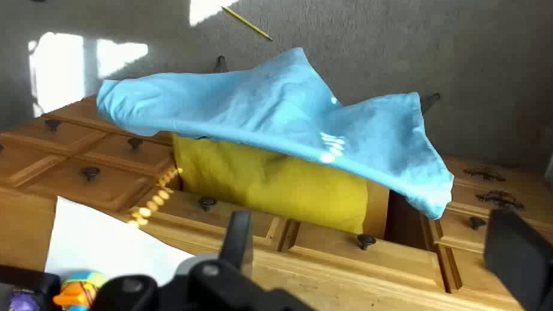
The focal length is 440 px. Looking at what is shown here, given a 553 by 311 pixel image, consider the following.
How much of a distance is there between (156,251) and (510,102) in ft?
3.393

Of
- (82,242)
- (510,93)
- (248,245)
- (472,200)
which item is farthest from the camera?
(510,93)

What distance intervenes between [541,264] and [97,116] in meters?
1.070

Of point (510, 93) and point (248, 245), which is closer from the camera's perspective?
point (248, 245)

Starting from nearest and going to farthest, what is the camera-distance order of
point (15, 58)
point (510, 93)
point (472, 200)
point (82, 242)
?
point (82, 242)
point (472, 200)
point (510, 93)
point (15, 58)

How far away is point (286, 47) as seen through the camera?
4.155 ft

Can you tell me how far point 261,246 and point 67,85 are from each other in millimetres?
1091

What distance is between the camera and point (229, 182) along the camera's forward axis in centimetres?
84.2

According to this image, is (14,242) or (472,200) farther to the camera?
(472,200)

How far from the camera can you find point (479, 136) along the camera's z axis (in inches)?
49.24

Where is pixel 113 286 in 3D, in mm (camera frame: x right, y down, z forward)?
(-39, 32, 107)

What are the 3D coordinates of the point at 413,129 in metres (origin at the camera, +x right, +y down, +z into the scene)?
(0.214, -0.040, 0.677)

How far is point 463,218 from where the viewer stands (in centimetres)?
85.3

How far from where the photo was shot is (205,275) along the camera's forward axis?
112 mm

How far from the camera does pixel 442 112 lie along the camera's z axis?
124.9 cm

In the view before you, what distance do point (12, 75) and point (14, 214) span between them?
97.3 centimetres

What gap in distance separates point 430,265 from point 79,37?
4.038 ft

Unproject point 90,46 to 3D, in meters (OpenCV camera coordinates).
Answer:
(-0.575, -0.338, 1.389)

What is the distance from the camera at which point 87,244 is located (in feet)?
2.243

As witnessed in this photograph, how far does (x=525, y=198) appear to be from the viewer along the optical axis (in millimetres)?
1011

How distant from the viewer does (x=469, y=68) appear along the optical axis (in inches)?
47.01

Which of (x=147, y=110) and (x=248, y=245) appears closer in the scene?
(x=248, y=245)

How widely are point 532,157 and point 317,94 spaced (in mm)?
887
